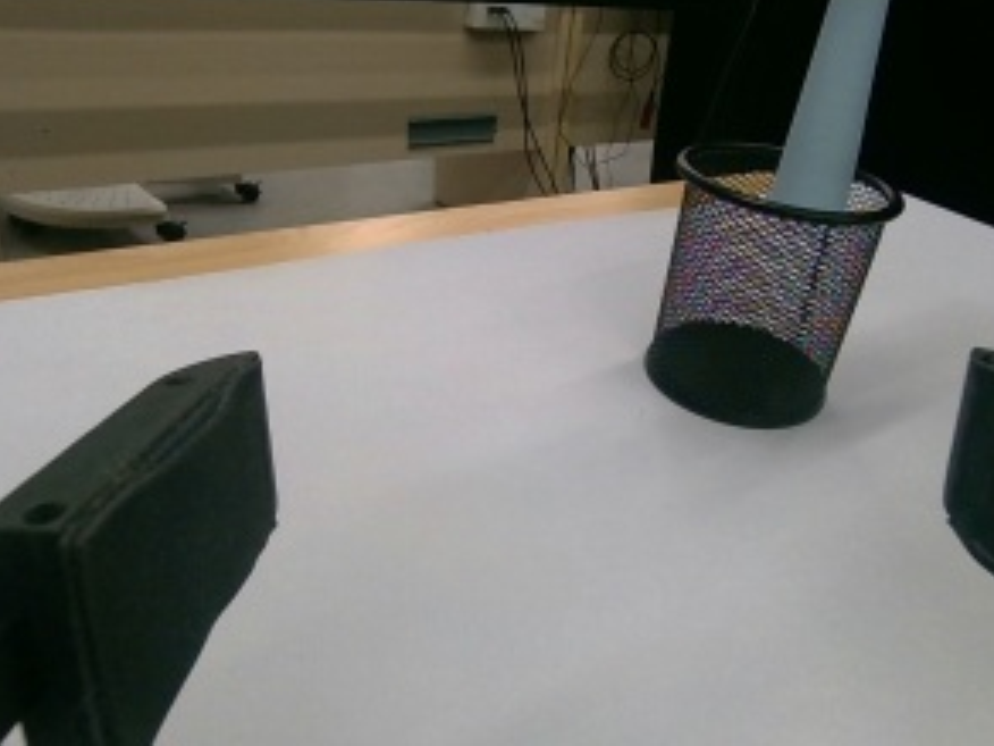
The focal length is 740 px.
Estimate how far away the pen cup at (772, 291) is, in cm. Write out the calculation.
Actual size ≈ 7.3 cm
Edges: (672, 260), (848, 315)
Size in the image = √((848 − 672)² + (315 − 260)²) = 184 px
Distance = focal length × actual size ÷ size in the image = 740 × 7.3 ÷ 184 = 29.4 cm
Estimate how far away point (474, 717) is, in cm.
18.8
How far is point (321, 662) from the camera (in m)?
0.198
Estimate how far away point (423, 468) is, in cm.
27.0
